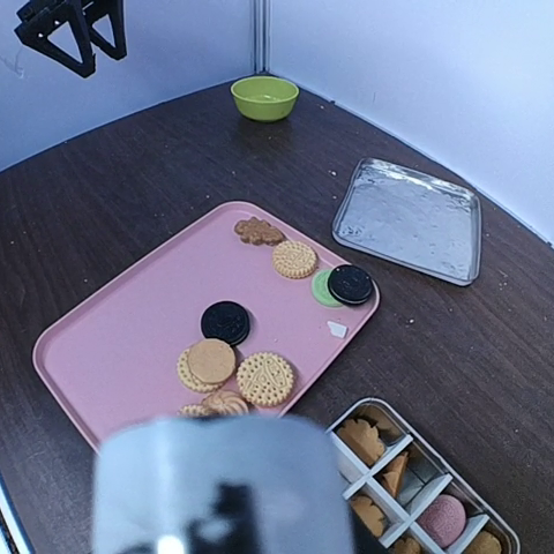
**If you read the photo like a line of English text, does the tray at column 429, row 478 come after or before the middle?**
after

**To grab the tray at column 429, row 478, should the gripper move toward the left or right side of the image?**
right

